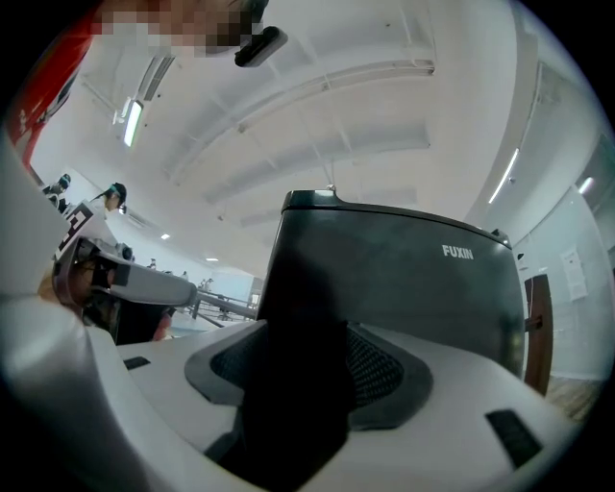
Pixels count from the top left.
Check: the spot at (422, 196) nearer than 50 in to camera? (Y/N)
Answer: N
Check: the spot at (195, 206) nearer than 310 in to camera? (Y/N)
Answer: Y
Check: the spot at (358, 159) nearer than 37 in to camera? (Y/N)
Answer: N
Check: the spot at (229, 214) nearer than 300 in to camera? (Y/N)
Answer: Y
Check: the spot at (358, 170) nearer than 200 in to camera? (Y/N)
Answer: Y
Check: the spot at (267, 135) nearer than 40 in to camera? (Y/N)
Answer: N
